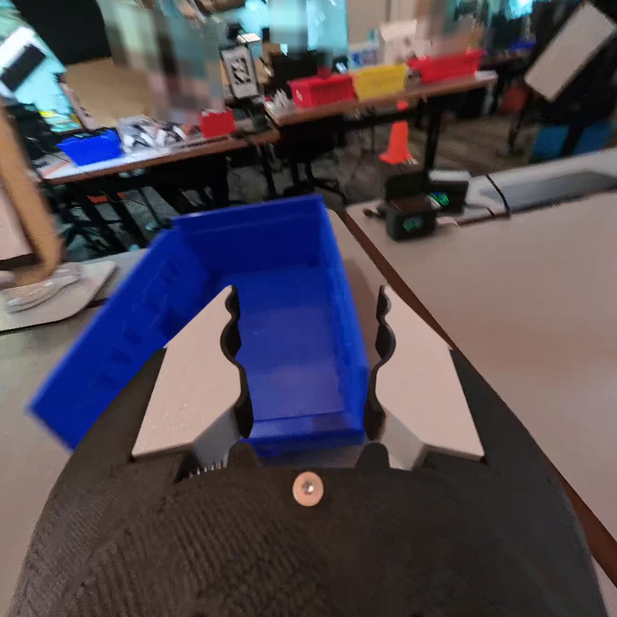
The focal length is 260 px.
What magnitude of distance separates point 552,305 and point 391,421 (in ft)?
1.16

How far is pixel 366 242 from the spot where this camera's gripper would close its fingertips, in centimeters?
33.7

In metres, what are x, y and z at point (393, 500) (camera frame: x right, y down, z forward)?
(0.016, 0.036, 0.048)

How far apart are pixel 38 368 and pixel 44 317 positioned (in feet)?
0.38

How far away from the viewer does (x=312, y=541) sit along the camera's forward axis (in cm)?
4.3

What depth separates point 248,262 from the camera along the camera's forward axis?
1.338 ft

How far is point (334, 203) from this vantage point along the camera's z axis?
2.33 meters

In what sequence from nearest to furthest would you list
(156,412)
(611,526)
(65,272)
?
(156,412) < (611,526) < (65,272)

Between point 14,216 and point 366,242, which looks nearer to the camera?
point 14,216

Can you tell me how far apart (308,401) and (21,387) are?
34.7 cm

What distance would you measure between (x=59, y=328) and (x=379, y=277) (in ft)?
1.55

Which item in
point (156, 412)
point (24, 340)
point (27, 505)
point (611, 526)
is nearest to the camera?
point (156, 412)

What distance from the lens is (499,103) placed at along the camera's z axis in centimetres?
399.5

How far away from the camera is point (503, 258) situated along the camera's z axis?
374 mm

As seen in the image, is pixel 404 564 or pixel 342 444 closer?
pixel 404 564

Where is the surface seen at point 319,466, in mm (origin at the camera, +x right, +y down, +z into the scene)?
(9, 127, 208)

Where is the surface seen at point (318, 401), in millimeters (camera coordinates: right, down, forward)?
(10, 88, 246)

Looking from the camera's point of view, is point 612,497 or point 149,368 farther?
point 612,497

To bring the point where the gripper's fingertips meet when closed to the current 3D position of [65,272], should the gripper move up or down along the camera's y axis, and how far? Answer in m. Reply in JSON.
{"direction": "up", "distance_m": 0.052}

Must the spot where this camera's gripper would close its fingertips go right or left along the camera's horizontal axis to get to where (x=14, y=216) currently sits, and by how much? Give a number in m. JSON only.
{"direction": "left", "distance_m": 0.335}

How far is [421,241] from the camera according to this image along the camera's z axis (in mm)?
432

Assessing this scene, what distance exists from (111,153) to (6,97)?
0.40 meters

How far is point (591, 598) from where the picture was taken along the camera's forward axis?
4.1cm

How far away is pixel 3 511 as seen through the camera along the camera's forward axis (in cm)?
21.3

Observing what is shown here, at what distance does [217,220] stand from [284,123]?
4.222 ft

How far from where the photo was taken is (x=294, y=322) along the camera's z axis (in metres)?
0.33

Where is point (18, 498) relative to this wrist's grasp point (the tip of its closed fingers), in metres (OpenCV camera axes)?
(-0.245, 0.175, 0.066)
